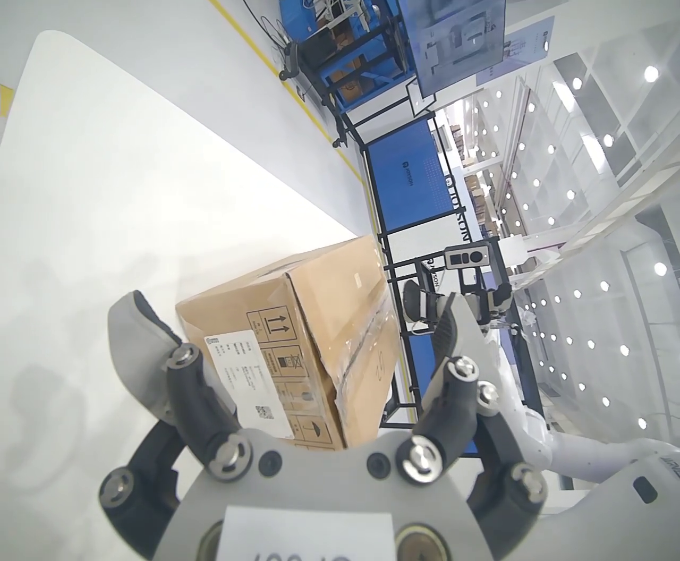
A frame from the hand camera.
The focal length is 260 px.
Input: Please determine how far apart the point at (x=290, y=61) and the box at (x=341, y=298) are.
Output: 2709 mm
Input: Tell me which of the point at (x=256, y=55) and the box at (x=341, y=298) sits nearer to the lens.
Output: The box at (x=341, y=298), I think.
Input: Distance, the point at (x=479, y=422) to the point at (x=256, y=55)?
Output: About 2563 mm, straight-line.
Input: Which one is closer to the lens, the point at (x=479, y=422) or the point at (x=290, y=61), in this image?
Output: Should be the point at (x=479, y=422).
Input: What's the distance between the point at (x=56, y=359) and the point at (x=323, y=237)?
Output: Around 559 mm.
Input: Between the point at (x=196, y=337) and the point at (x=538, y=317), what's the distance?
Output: roughly 6927 mm
